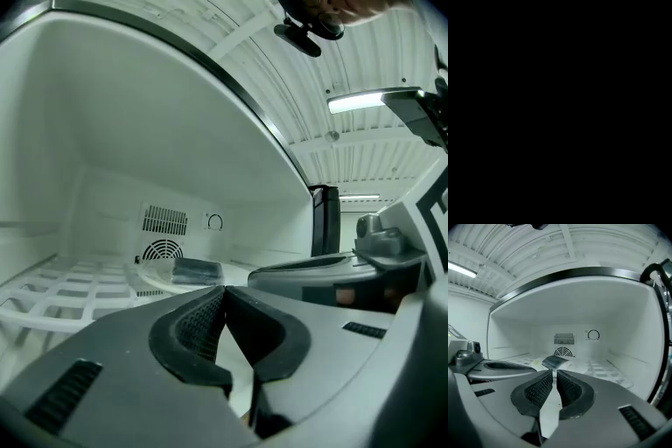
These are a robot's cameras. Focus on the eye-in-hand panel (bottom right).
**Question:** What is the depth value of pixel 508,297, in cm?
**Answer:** Roughly 11.3 centimetres.

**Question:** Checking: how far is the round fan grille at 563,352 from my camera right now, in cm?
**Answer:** Roughly 29.2 centimetres.

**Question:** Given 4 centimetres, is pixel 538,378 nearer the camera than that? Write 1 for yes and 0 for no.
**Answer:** 0

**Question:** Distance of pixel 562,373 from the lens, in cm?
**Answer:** Roughly 8.8 centimetres.

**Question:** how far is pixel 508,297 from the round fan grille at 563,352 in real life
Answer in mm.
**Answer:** Roughly 276 millimetres.

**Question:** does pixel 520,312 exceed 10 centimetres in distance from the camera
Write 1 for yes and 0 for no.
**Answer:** 1

